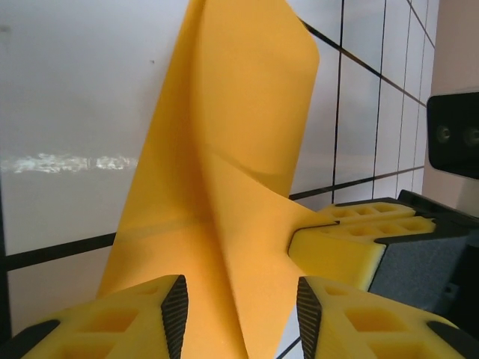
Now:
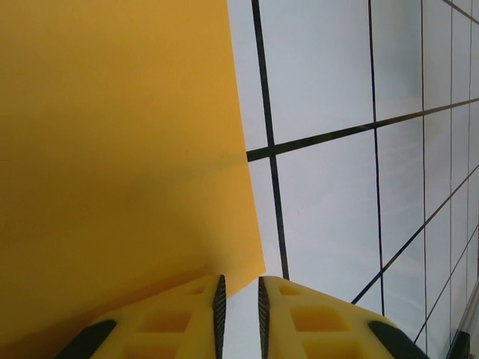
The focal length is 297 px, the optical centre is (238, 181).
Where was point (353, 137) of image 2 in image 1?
[314, 198]
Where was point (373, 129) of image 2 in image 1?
[331, 191]
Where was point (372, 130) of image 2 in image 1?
[331, 192]
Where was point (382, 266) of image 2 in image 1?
hidden
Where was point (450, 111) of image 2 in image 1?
[396, 176]
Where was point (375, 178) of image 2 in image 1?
hidden
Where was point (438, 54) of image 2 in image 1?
[390, 130]
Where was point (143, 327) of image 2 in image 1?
on the gripper
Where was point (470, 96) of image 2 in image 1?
[414, 165]
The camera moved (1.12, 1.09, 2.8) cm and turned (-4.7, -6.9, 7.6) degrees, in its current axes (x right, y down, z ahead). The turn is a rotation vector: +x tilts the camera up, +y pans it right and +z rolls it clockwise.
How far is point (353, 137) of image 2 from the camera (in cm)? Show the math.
Same point in image 1: (314, 198)
Lens distortion: small
Corrected for the turn = (314, 198) rotated by (4.7, 6.9, -7.6) degrees = (353, 161)
Parallax in y = 161 - 137 = 24 px
Pixels from centre = 161 - 181 = -20 px
Depth = (focal length * move down - pixels from centre * move ahead) / parallax = (297 * 1.09 - (-20) * 2.8) / 24 = (323.73 - (-56)) / 24 = 379.73 / 24 = 15.8 cm
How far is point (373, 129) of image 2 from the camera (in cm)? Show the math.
Same point in image 1: (331, 191)
Lens distortion: small
Corrected for the turn = (331, 191) rotated by (4.7, 6.9, -7.6) degrees = (371, 151)
Parallax in y = 151 - 129 = 22 px
Pixels from centre = 151 - 181 = -30 px
Depth = (focal length * move down - pixels from centre * move ahead) / parallax = (297 * 1.09 - (-30) * 2.8) / 22 = (323.73 - (-84)) / 22 = 407.73 / 22 = 18.5 cm
